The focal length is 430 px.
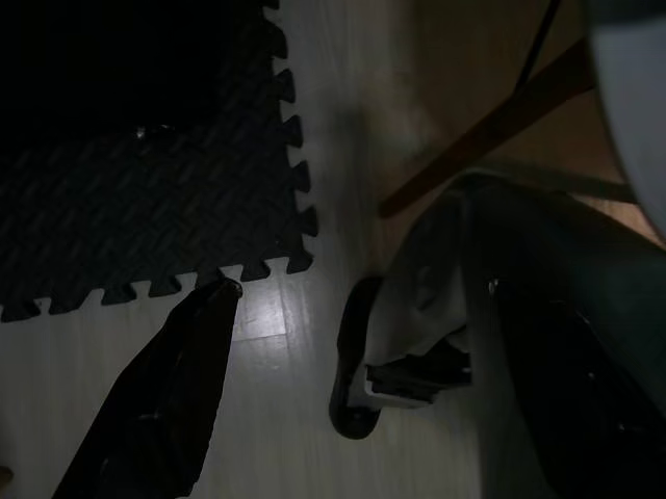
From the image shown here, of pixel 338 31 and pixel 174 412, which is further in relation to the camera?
pixel 338 31

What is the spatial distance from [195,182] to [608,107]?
0.47 metres

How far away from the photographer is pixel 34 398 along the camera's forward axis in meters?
0.56

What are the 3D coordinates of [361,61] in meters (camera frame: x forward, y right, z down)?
(0.560, 0.033, -0.246)

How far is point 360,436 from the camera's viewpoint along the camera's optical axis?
565mm

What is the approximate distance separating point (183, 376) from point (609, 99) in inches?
6.57

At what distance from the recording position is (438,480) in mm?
604

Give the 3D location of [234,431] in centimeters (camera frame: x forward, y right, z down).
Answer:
(58.4, -14.0, 25.4)

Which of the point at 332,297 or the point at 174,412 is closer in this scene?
the point at 174,412

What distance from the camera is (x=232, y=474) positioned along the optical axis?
58.8 centimetres

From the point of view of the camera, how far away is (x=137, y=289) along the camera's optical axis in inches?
21.92

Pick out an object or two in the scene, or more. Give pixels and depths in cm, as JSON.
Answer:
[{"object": "black foam mat", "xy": [125, 207], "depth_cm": 53.5}]

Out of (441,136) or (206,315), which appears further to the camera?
(441,136)

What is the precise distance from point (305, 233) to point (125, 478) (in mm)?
497

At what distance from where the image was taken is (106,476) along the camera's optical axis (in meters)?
0.06

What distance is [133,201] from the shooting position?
1.750 feet

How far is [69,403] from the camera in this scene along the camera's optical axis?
0.57 meters

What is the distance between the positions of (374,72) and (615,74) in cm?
45.0
